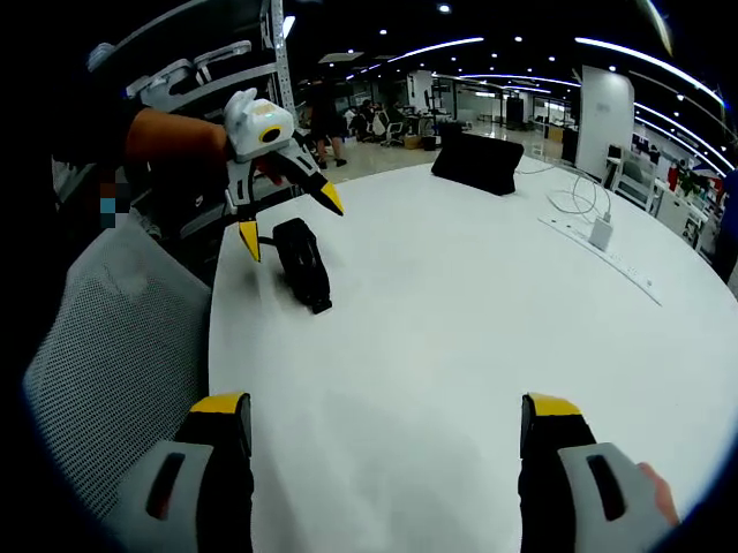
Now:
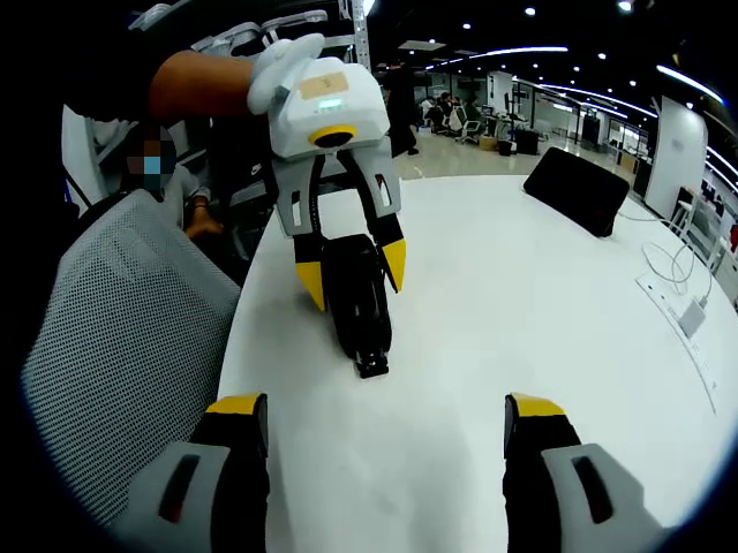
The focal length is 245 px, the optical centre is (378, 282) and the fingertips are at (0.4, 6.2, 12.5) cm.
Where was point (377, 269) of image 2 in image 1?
[310, 234]
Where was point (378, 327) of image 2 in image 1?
[317, 273]
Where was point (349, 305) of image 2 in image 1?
[295, 257]
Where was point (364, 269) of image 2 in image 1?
[302, 232]
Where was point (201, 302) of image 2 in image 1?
[180, 307]
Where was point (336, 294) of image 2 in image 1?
[286, 254]
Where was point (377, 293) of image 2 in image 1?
[312, 249]
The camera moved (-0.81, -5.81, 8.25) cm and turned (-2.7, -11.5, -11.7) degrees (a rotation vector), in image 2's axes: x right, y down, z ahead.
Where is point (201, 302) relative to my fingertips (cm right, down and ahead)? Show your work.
In image 1: (180, 307)
Lens distortion: too large to triangulate
Depth ≈ 23.8 cm
Right of the camera ≈ -21.4 cm
Down from the camera ≈ 2.3 cm
From the fingertips = (right, down, depth) − fingertips = (-21.4, 2.3, 23.8) − (0.4, 6.2, 12.5) = (-21.8, -3.9, 11.3) cm
Would closing now pinch that exact spot? no
